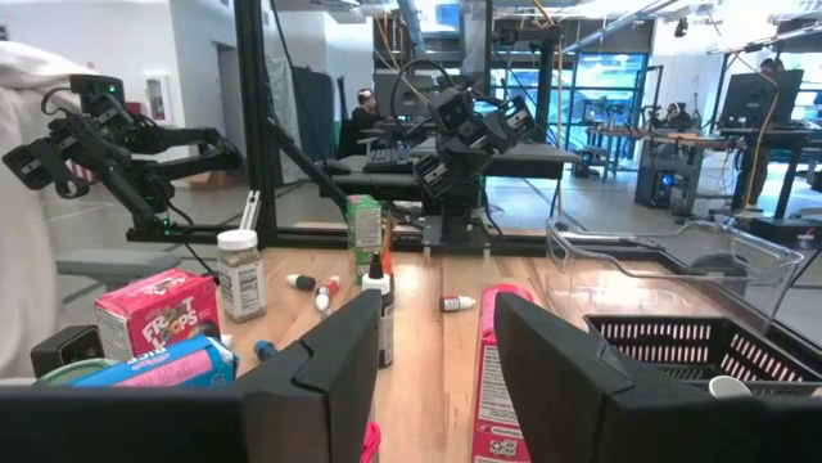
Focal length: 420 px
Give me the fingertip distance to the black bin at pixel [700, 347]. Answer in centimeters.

44.5 cm

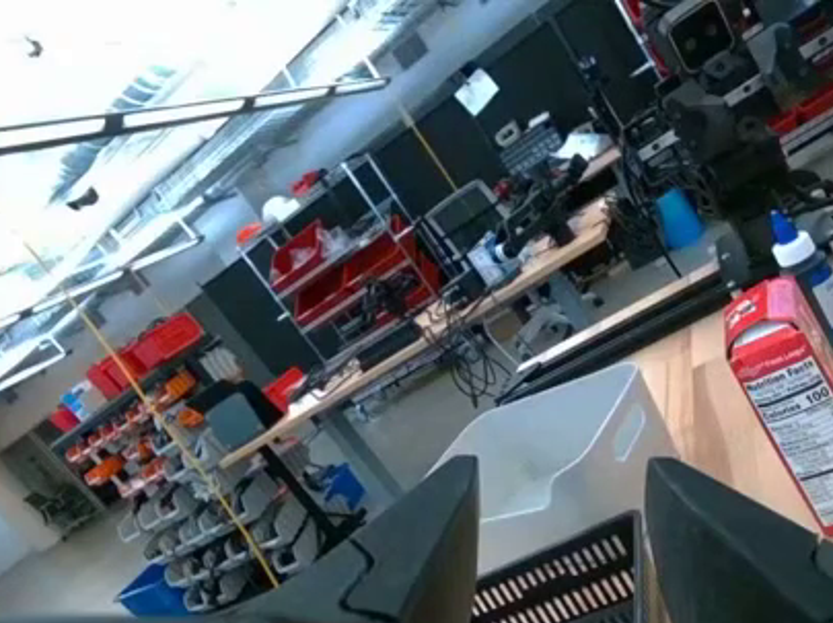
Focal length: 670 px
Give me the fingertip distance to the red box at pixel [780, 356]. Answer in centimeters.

24.2 cm

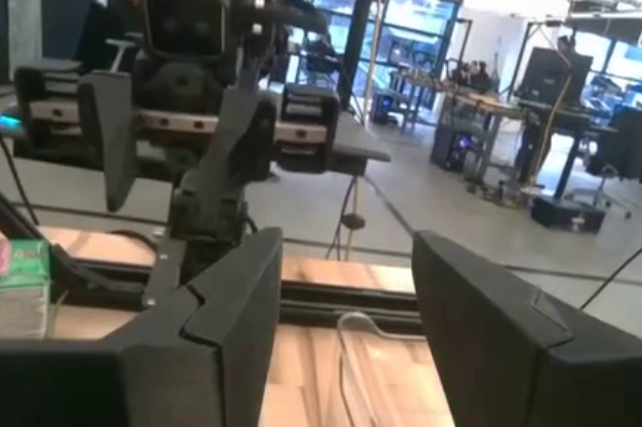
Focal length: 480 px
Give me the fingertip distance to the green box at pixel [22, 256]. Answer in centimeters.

37.8 cm

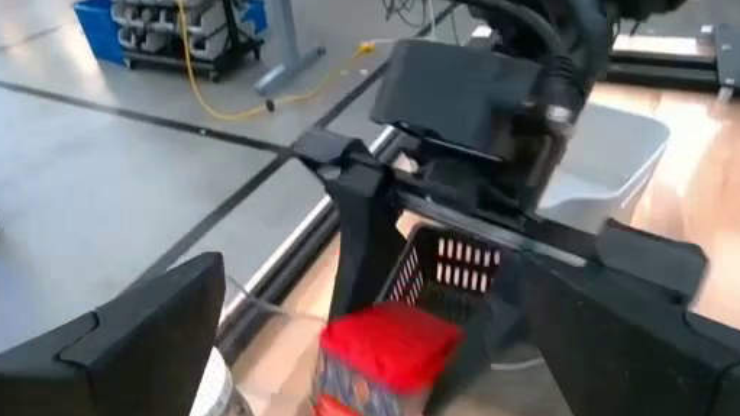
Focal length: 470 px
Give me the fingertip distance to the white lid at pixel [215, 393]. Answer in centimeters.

13.7 cm

